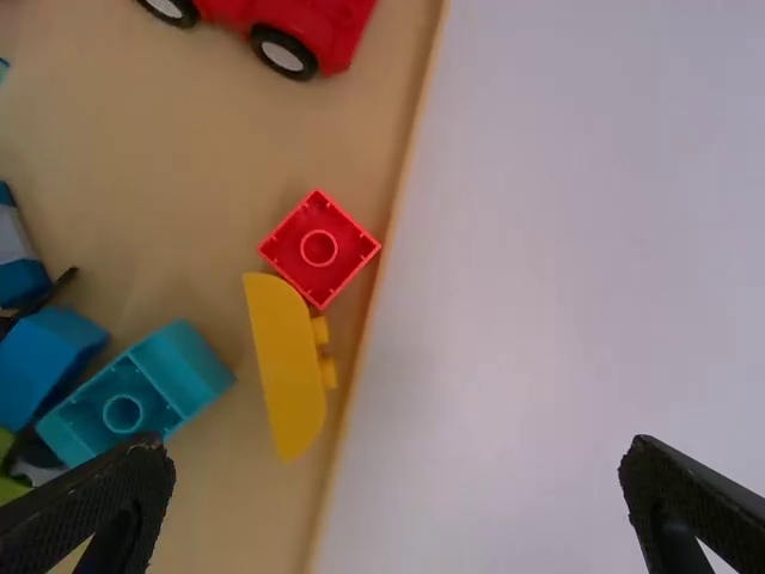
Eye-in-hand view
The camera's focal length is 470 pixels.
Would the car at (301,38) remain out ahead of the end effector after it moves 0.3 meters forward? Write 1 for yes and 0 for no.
0

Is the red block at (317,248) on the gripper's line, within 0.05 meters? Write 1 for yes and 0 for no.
1

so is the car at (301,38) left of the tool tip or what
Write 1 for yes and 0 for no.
1

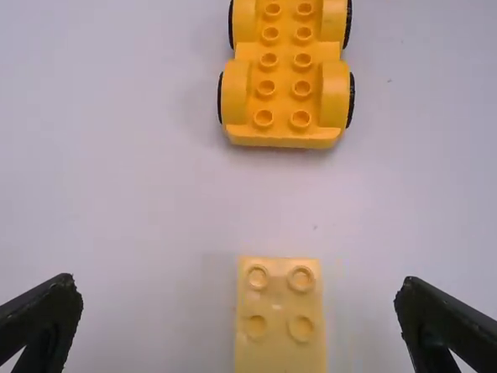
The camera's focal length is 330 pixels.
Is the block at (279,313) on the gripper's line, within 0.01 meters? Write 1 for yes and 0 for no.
0

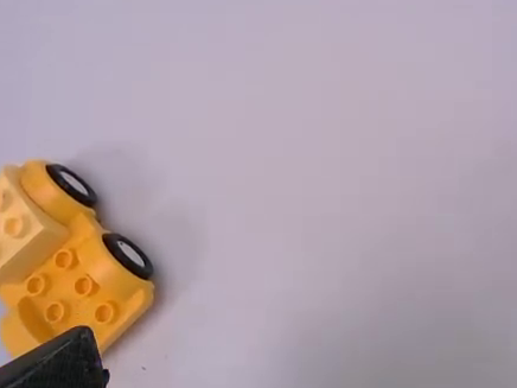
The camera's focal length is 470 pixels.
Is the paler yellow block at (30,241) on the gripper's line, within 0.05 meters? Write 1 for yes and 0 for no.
0

